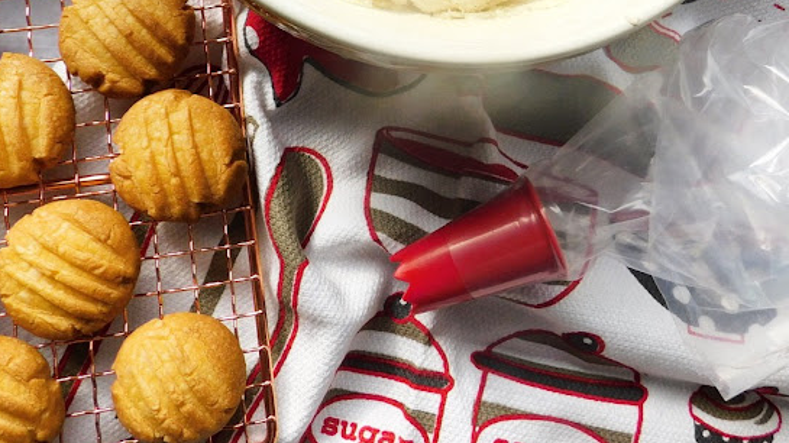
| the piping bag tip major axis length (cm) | 5 |
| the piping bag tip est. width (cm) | 3 |
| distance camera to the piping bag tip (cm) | 47 |
